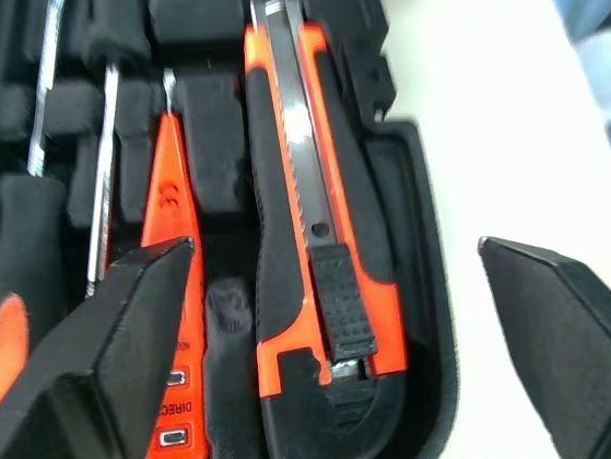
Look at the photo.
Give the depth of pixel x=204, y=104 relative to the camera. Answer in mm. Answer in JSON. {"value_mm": 142}
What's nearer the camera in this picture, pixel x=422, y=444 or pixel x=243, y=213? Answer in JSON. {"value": "pixel x=422, y=444"}
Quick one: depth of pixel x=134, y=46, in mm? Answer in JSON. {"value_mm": 151}
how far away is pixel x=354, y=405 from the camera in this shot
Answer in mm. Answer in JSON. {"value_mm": 105}
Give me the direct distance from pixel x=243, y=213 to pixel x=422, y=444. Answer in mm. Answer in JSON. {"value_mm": 81}
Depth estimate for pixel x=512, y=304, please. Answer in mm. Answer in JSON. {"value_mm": 88}
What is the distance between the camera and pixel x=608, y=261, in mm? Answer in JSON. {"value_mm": 150}
